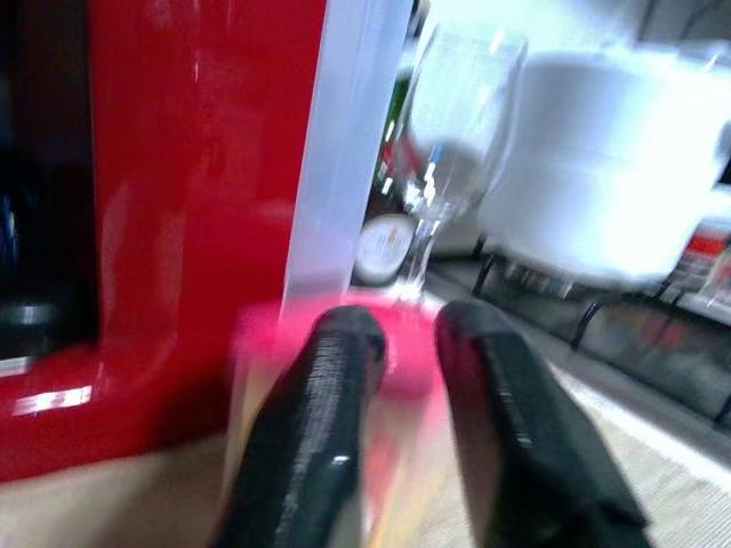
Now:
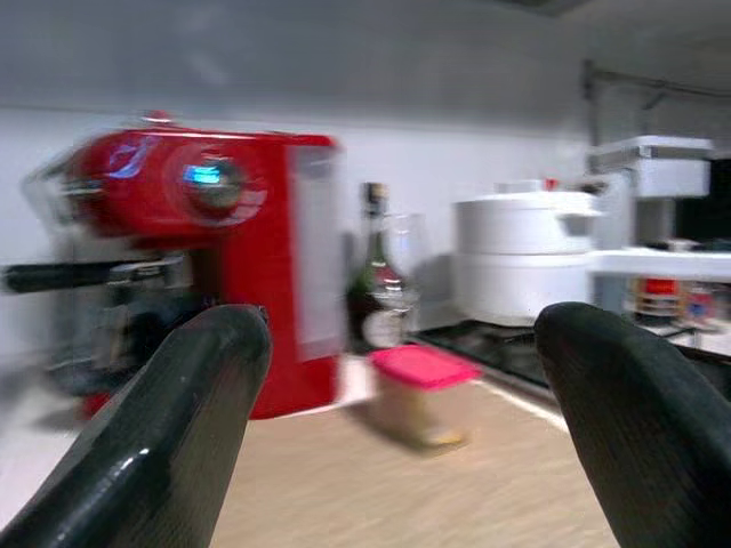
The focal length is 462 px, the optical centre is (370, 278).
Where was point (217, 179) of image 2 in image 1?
out of view
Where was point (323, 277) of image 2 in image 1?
[363, 133]
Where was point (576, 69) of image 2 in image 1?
out of view
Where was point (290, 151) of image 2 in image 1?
out of view
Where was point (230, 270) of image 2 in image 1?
[137, 39]
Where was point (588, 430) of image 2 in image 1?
on the gripper
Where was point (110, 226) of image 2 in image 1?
out of view
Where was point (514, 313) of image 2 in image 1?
[595, 256]
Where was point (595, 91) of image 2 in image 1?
out of view
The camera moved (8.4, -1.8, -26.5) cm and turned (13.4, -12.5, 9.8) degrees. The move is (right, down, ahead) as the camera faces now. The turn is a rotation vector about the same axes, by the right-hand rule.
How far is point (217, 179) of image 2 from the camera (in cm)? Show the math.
Same point in image 1: out of view, so can't triangulate
Depth by eye ≈ 39.5 cm
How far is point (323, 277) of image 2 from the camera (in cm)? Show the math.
Same point in image 1: (363, 133)
Lens distortion: small
Without the rotation = (363, 133) rotated by (-13.4, 12.5, -9.8) degrees = (448, 239)
Parallax in x = 448 - 323 = 125 px
Pixels from centre = 448 - 370 = 78 px
Depth = (focal length × move right - pixels from centre × move ahead) / parallax = (462 × 8.4 - 78 × (-26.5)) / 125 = (3880.8 - (-2067)) / 125 = 5947.8 / 125 = 47.6 cm
